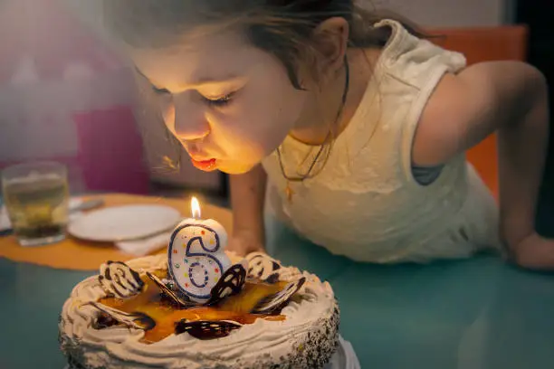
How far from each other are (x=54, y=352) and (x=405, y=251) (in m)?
0.50

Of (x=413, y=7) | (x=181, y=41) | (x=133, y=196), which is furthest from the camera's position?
(x=133, y=196)

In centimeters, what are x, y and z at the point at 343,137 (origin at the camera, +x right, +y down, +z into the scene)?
(9, -7, 84)

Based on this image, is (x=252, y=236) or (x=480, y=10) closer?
(x=480, y=10)

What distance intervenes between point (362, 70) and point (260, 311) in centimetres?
38

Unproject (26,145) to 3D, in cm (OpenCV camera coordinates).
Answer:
(-32, -5, 77)

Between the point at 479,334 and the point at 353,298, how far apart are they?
16 centimetres

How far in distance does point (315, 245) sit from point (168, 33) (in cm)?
47

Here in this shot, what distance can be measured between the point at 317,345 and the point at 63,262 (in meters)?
0.48

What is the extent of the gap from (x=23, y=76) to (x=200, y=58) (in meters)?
0.28

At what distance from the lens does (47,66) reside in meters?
0.74

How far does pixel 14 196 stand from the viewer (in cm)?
93

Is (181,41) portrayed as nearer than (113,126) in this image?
Yes

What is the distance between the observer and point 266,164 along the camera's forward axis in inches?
37.0

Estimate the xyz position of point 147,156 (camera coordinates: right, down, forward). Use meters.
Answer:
(-0.17, -0.04, 0.80)

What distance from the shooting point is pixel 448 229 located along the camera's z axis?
906 mm

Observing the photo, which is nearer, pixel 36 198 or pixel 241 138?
pixel 241 138

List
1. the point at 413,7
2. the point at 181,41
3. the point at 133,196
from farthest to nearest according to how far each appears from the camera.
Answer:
the point at 133,196 > the point at 413,7 > the point at 181,41

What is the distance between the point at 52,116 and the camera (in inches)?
30.3

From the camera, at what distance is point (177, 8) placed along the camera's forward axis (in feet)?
1.76

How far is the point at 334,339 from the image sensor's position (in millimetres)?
568

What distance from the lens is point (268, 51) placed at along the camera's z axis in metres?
0.63

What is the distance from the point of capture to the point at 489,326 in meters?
0.69
